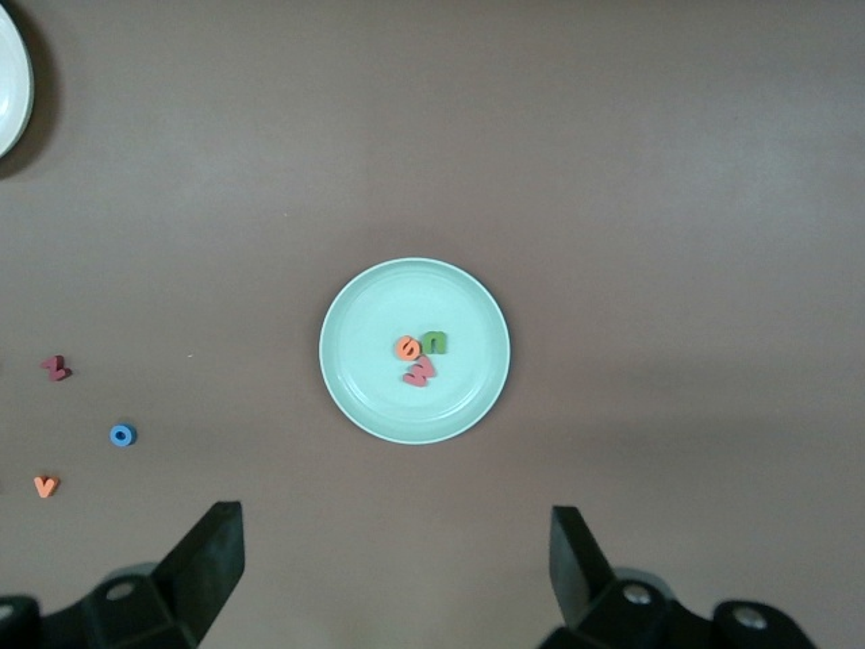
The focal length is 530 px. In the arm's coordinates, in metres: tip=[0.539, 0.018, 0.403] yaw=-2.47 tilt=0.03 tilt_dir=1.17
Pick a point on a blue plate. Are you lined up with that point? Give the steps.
Blue plate: at (400, 298)
Going straight down, the gripper lands at: (433, 332)
Error right in the image ~ -0.034 m
Error up in the image ~ 0.037 m
Image right, in the arm's axes = (cos(yaw), sin(yaw)) = (cos(-2.47), sin(-2.47)) = (-0.783, -0.622)
Image up, in the arm's axes = (-sin(yaw), cos(yaw)) = (0.622, -0.783)
Move = error right * image right + error up * image up = -0.034 * (-0.783, -0.622) + 0.037 * (0.622, -0.783) = (0.050, -0.008) m
Goal = tip + move = (0.539, 0.018) + (0.050, -0.008) = (0.589, 0.010) m
Distance to move = sqrt(0.050**2 + (-0.008)**2) = 0.051 m
Lined up (within 0.02 m)? 0.051 >= 0.02, so no
